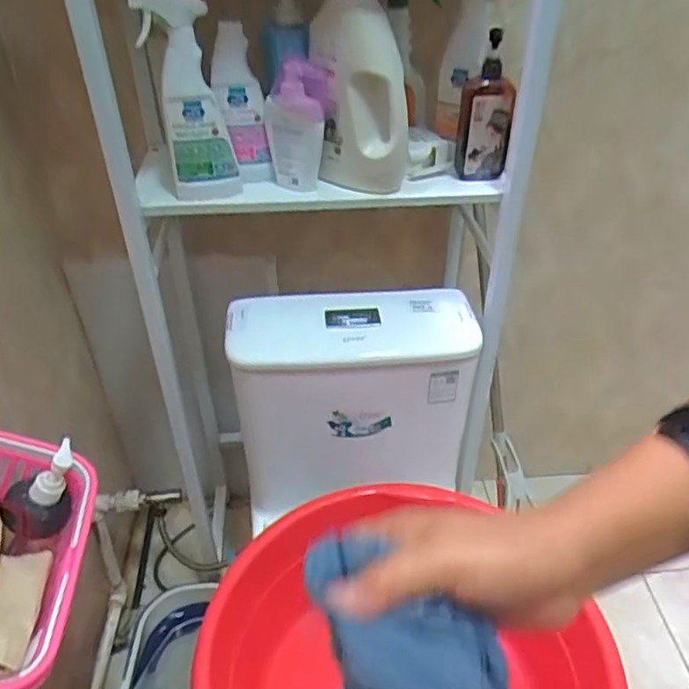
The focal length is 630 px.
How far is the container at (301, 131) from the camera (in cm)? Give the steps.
Endpoints: (304, 59), (284, 187)
True size ≈ 17.4 cm
Apparent size = √((304 - 284)² + (187 - 59)²) = 130 px
Distance from the camera = focal length × true size / apparent size = 630 × 17.4 / 130 = 84.3 cm
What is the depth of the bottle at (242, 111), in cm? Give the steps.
Endpoints: (218, 21), (263, 180)
True size ≈ 22.1 cm
Apparent size = √((263 - 218)² + (180 - 21)²) = 165 px
Distance from the camera = focal length × true size / apparent size = 630 × 22.1 / 165 = 84.4 cm
